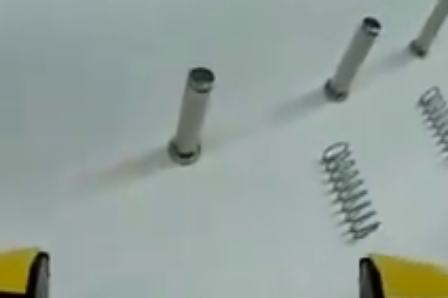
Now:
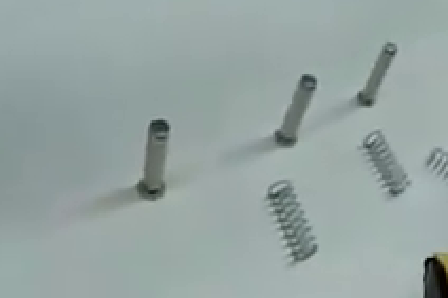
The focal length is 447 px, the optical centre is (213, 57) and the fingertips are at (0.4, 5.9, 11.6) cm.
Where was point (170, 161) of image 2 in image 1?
[209, 119]
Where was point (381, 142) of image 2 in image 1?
[438, 100]
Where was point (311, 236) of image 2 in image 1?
[371, 211]
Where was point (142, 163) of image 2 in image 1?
[176, 120]
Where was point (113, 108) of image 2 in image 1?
[138, 54]
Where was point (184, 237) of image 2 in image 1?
[229, 208]
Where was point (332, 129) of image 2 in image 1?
[385, 84]
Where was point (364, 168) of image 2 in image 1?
[422, 129]
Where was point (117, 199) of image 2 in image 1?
[147, 164]
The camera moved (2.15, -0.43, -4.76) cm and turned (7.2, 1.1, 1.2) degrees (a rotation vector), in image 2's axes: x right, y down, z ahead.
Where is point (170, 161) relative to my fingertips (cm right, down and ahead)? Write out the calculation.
Same point in image 1: (209, 119)
Lens distortion: small
Corrected for the turn = (209, 119) rotated by (-7.2, -1.1, -1.2) degrees = (202, 178)
Shift in x = 202 − 170 = 32 px
Pixels from centre = 202 − 213 = -11 px
Depth = (focal length × move right − pixels from centre × move ahead) ÷ shift = (447 × 2.15 − (-11) × (-4.76)) ÷ 32 = (961.05 − 52.36) ÷ 32 = 908.69 ÷ 32 = 28.4 cm
Right of the camera ≈ -2.8 cm
Down from the camera ≈ 6.8 cm
Offset = (right, down, depth) − fingertips = (-2.8, 6.8, 28.4) − (0.4, 5.9, 11.6) = (-3.2, 0.9, 16.8) cm
Is that point where the fingertips would close? no
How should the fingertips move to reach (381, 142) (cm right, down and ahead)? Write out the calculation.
Same point in image 1: (438, 100)
Lens distortion: too large to triangulate
Depth ≈ 33.5 cm
Right of the camera ≈ 13.4 cm
Down from the camera ≈ 6.8 cm
Offset = (right, down, depth) − fingertips = (13.4, 6.8, 33.5) − (0.4, 5.9, 11.6) = (13.0, 0.9, 21.9) cm
Is that point where the fingertips would close? no
